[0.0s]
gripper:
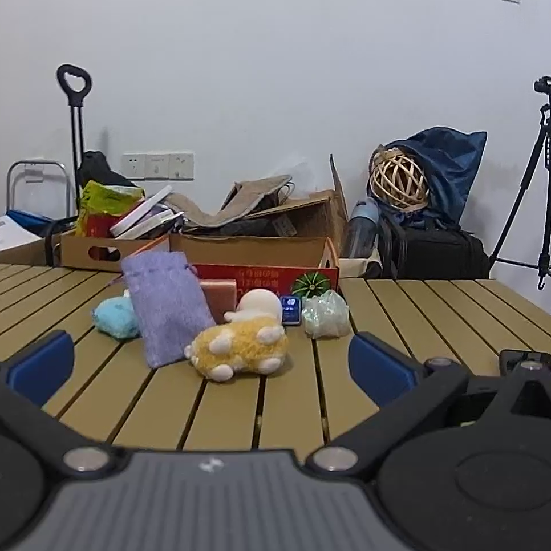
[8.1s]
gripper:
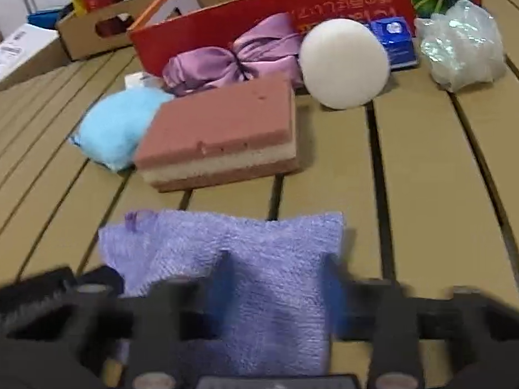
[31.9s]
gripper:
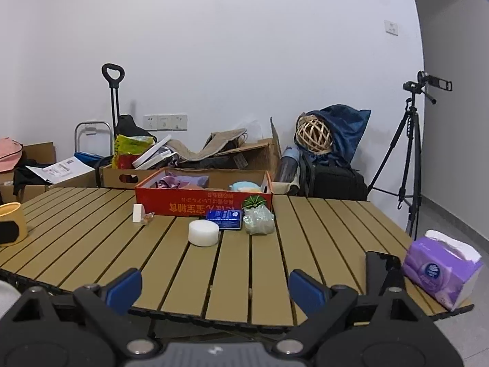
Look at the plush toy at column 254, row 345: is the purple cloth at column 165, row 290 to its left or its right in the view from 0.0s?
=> Left
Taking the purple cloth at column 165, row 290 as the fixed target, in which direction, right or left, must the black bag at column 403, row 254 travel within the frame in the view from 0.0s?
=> Left
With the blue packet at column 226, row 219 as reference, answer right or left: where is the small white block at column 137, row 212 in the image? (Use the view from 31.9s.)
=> Left
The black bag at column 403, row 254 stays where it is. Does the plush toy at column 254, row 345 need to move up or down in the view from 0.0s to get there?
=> Up
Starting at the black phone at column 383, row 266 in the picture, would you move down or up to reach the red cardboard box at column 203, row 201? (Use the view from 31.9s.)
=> Up
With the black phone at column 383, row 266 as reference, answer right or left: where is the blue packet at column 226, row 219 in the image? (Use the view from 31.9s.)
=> Left
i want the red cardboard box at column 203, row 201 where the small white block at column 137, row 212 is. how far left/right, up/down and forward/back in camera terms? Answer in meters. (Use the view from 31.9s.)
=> 0.156 m left; 0.025 m down; 0.005 m back
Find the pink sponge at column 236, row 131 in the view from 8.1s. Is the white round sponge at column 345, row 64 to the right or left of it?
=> Right
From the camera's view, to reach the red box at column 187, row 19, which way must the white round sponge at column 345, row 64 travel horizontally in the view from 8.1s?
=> Left
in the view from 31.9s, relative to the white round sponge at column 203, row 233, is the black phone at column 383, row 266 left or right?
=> Right
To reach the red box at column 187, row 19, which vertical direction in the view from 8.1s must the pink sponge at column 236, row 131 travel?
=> Up
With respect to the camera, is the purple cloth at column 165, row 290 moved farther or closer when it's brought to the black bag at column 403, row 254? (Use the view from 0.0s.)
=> Farther
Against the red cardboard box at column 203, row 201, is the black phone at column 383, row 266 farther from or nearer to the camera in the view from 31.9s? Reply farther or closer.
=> Closer
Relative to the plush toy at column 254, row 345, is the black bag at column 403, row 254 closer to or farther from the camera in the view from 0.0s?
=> Farther
